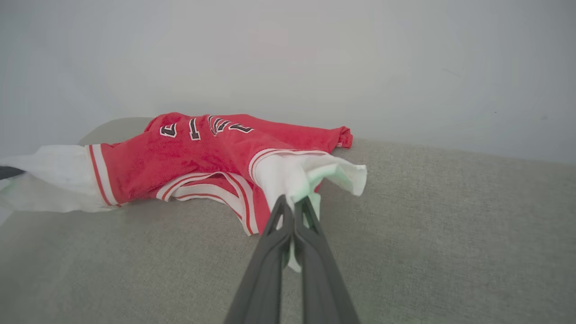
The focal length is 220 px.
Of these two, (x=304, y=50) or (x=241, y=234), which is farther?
(x=304, y=50)

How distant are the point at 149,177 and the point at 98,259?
4.69 inches

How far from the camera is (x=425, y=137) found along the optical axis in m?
0.414

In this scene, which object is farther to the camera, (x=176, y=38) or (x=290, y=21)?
(x=176, y=38)

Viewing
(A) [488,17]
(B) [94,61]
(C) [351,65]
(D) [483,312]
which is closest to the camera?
(D) [483,312]

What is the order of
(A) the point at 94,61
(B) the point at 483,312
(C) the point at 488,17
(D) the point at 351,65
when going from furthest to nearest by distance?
(A) the point at 94,61
(D) the point at 351,65
(C) the point at 488,17
(B) the point at 483,312

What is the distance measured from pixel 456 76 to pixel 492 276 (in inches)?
10.43

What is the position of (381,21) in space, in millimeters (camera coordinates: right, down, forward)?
(125, -184, 289)

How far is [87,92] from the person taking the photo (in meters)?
0.606

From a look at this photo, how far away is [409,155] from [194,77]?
0.421m

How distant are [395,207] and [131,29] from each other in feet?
1.739

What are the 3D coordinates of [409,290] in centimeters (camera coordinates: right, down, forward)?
(10.9, 11.5, 19.4)

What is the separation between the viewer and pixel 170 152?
0.316m

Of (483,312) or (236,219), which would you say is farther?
(236,219)

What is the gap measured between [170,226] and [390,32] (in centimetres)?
38.8

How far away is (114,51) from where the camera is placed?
460 millimetres

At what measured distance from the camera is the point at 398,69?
332 millimetres

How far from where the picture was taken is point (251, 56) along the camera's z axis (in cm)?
38.2

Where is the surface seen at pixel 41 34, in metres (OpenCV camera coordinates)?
(-0.563, -0.291, 0.476)

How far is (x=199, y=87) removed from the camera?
0.475 metres

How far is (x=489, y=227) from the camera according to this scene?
21.7 centimetres

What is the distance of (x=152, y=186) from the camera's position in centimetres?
30.6

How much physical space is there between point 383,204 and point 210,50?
1.234 ft
